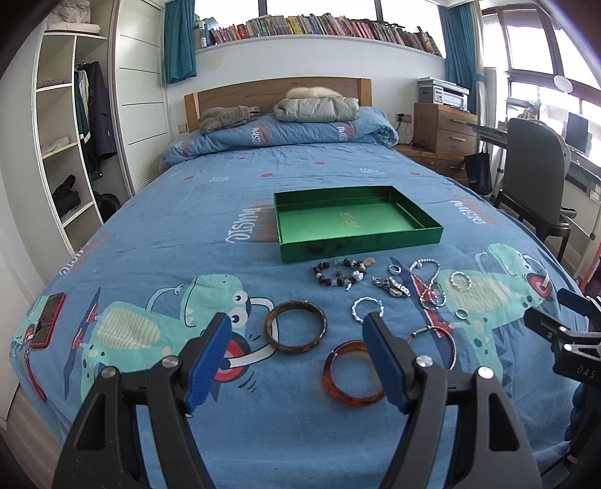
closer to camera: point (315, 424) or point (233, 324)? The closer one is point (315, 424).
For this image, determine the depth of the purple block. I don't see any purple block in this image.
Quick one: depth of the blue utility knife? I don't see any blue utility knife in this image.
What's the depth of point (173, 368) in this frame? About 2.6 inches.
Locate the empty green tray with one point. (361, 245)
